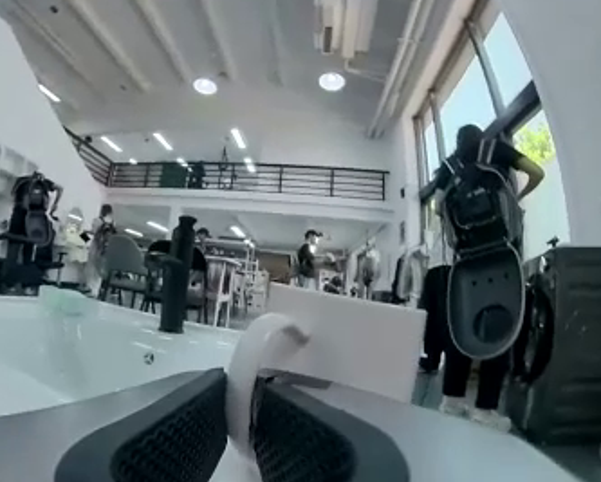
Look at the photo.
the spot at pixel (x=107, y=18) rearward offset from the spot at pixel (x=27, y=161) ... 117 centimetres
the spot at pixel (x=210, y=105) depth from viewpoint ... 604 centimetres
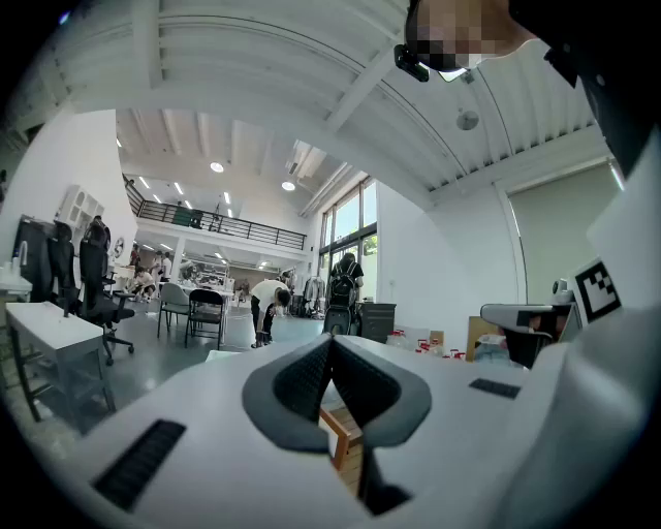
the spot at pixel (x=327, y=242) rearward offset from the spot at pixel (x=375, y=336) ... 418 centimetres
the spot at pixel (x=274, y=205) depth from viewpoint ... 635 centimetres
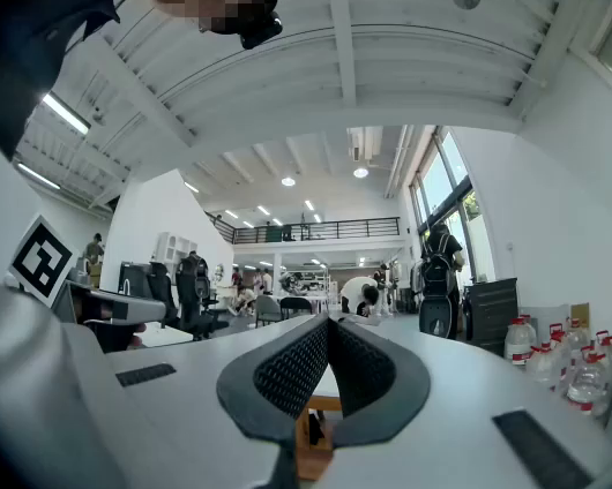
the spot at pixel (x=263, y=210) rearward offset from the spot at pixel (x=334, y=66) ... 621 centimetres
the spot at pixel (x=368, y=153) depth from viewpoint ... 510 centimetres
